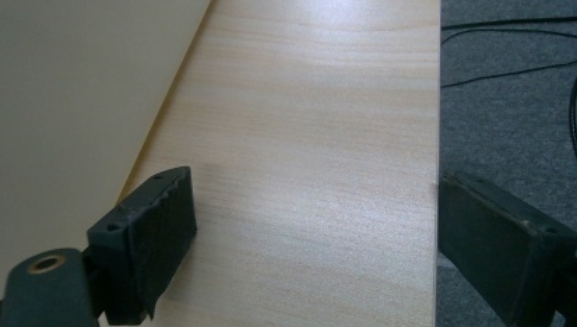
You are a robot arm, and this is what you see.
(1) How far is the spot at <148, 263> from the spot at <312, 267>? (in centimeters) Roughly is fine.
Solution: 5 cm.
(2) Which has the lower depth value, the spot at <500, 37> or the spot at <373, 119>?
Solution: The spot at <373, 119>.
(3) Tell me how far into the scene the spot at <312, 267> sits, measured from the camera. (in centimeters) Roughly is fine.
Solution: 9 cm.
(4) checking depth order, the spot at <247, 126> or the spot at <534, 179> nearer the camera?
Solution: The spot at <247, 126>.
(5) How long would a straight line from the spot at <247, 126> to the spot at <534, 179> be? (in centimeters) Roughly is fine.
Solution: 87 cm.
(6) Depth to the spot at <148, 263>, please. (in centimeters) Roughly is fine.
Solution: 7 cm.
